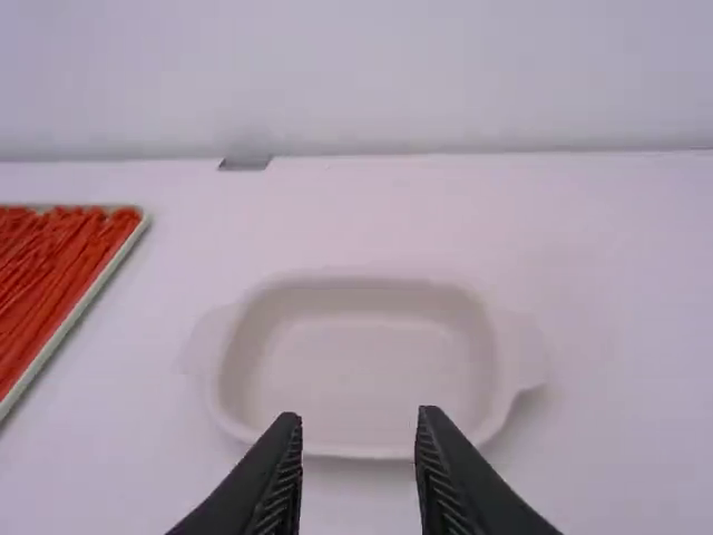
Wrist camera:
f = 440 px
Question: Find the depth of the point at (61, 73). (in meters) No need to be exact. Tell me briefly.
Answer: Looks like 0.55 meters.

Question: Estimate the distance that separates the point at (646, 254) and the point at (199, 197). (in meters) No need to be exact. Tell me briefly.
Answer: Just about 0.47 meters.

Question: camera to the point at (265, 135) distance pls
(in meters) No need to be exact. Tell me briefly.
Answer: 0.57 meters, roughly.

